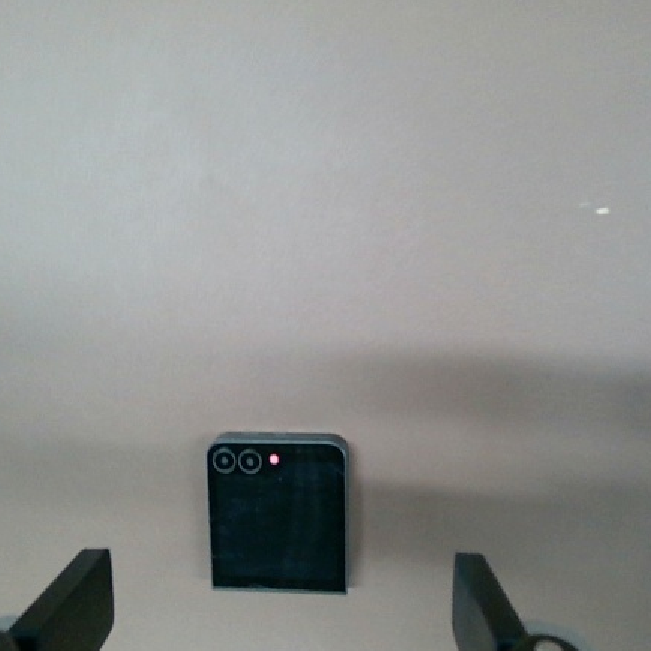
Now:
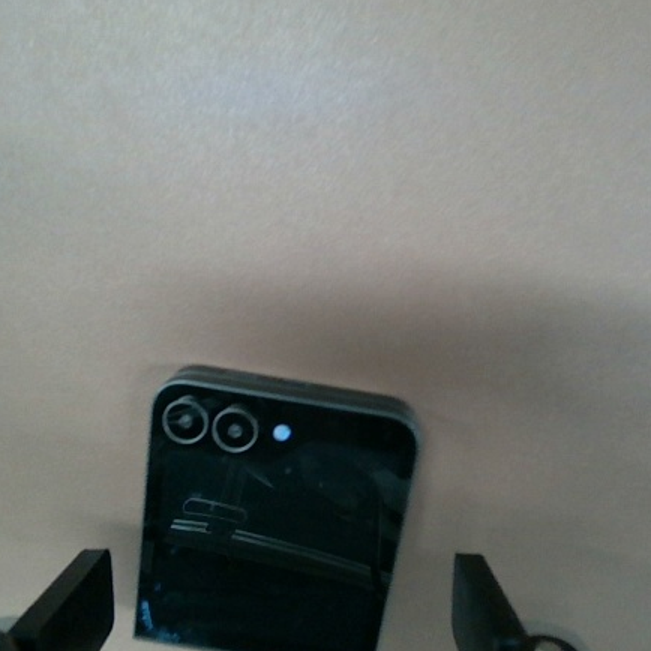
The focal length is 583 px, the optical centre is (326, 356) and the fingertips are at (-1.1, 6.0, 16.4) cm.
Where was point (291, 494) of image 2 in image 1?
[283, 492]
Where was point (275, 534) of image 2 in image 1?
[277, 515]
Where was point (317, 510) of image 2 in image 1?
[300, 498]
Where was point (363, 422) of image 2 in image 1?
[317, 448]
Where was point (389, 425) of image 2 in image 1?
[331, 448]
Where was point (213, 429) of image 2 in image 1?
[239, 463]
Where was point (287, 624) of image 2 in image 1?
[292, 561]
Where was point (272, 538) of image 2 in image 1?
[276, 518]
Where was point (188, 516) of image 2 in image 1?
[231, 511]
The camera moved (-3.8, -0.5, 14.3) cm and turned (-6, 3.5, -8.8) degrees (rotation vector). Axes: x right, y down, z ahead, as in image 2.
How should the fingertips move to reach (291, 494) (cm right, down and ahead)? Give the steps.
In image 1: (283, 492)
Lens distortion: small
With the camera's turn undone = (283, 492) rotated by (6, -3.5, 8.8) degrees = (233, 419)
Disparity in y = 419 - 494 = -75 px
Pixels from centre = 419 - 356 = 63 px
Depth = (focal length * move down - pixels from centre * move ahead) / disparity = (583 * (-0.5) - 63 * 14.3) / (-75) = (-291.5 - 900.9) / (-75) = -1192.4 / (-75) = 15.9 cm
Right of the camera = (x - centre x) * depth / focal length = (291 - 326) * 15.9 / 583 = -1.0 cm
Down from the camera = (y - centre y) * depth / focal length = (494 - 356) * 15.9 / 583 = 3.8 cm
From the fingertips = (right, down, depth) - fingertips = (-1.0, 3.8, 15.9) - (-1.1, 6.0, 16.4) = (0.1, -2.2, -0.5) cm
Between the fingers? no
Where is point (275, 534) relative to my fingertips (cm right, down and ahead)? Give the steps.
In image 1: (277, 515)
Lens distortion: small
With the camera's turn undone = (277, 515) rotated by (6, -3.5, 8.8) degrees = (224, 440)
Disparity in y = 440 - 534 = -94 px
Pixels from centre = 440 - 356 = 84 px
Depth = (focal length * move down - pixels from centre * move ahead) / disparity = (583 * (-0.5) - 84 * 14.3) / (-94) = (-291.5 - 1201.2) / (-94) = -1492.7 / (-94) = 15.9 cm
Right of the camera = (x - centre x) * depth / focal length = (275 - 326) * 15.9 / 583 = -1.4 cm
Down from the camera = (y - centre y) * depth / focal length = (534 - 356) * 15.9 / 583 = 4.9 cm
From the fingertips = (right, down, depth) - fingertips = (-1.4, 4.9, 15.9) - (-1.1, 6.0, 16.4) = (-0.3, -1.1, -0.5) cm
Between the fingers? maybe
